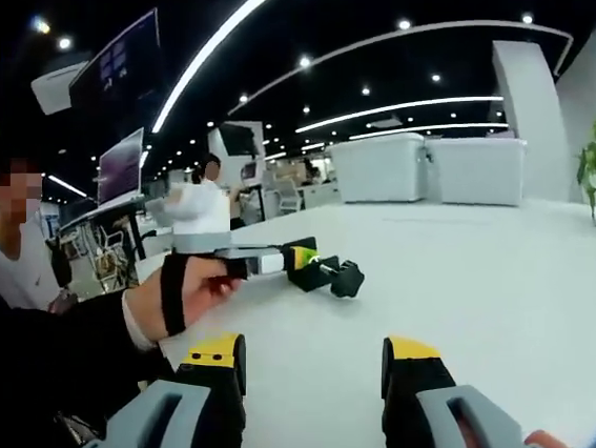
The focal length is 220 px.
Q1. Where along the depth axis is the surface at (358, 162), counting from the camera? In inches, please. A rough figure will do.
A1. 35 inches.

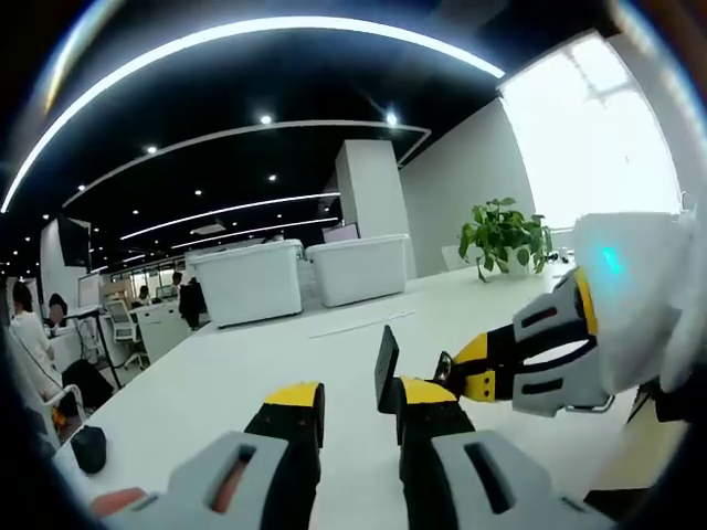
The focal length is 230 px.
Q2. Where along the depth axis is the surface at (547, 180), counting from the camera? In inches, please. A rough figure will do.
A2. 66 inches.

